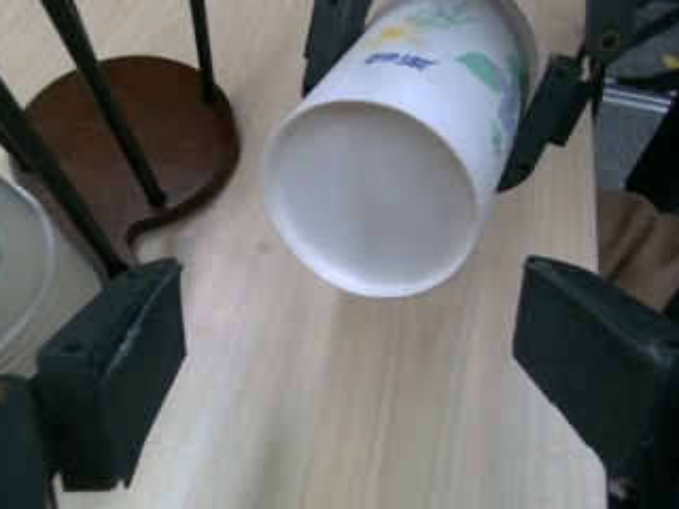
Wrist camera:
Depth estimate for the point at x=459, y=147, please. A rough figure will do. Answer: 4 inches
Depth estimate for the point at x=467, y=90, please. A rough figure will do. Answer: 4 inches
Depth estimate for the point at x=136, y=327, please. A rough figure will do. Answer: 3 inches
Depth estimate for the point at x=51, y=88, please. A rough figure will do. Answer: 9 inches
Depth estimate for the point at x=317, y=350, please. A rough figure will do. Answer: 7 inches
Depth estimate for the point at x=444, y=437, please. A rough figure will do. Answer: 7 inches
